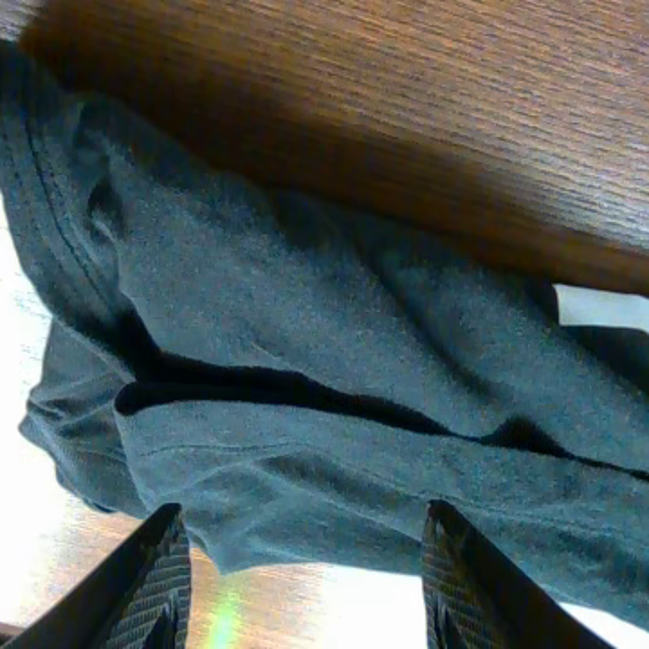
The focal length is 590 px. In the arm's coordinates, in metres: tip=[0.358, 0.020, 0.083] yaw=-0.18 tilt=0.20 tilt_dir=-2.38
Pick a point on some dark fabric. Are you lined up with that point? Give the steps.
Dark fabric: at (310, 379)
Going straight down, the gripper lands at: (337, 314)
Gap right in the image ≈ -0.007 m
Gap up in the image ≈ -0.027 m
Image right, in the arm's axes = (cos(yaw), sin(yaw)) = (cos(-0.18), sin(-0.18)) = (0.984, -0.179)
Image up, in the arm's axes = (-sin(yaw), cos(yaw)) = (0.179, 0.984)
Move = gap right × image right + gap up × image up = -0.007 × (0.984, -0.179) + (-0.027) × (0.179, 0.984) = (-0.012, -0.025) m
Target = tip + move = (0.358, 0.020) + (-0.012, -0.025) = (0.346, -0.005) m
Length of the move = √((-0.012)² + (-0.025)²) = 0.028 m
Lined up (within 0.02 m)? 0.028 ≥ 0.02, so no
